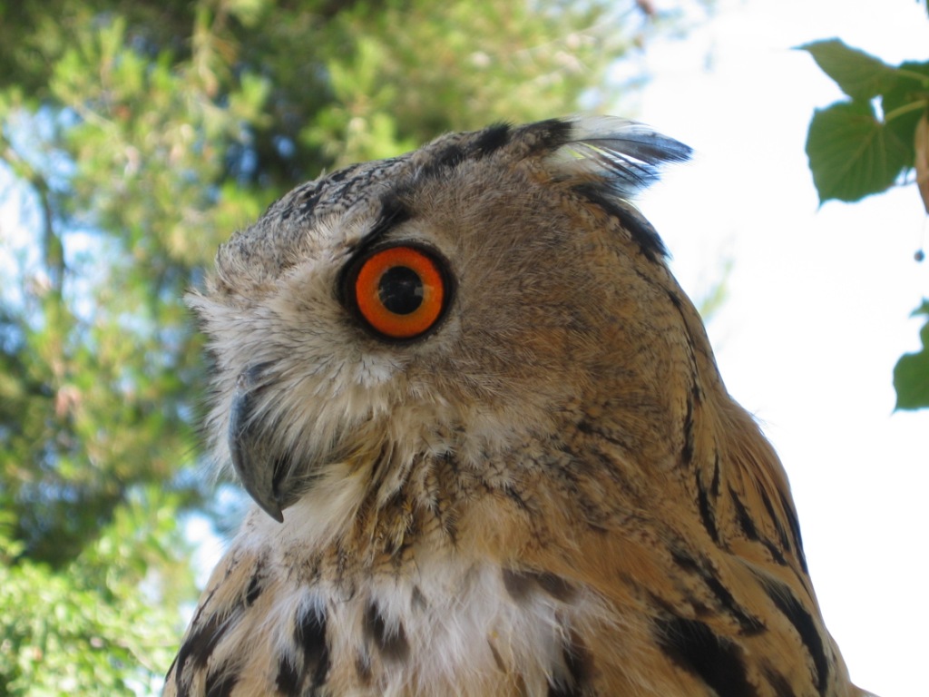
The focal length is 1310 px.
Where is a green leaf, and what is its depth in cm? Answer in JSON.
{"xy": [853, 152], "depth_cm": 71.1}
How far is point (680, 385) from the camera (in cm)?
72.4
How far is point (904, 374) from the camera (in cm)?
70.2
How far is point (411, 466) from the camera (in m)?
0.708
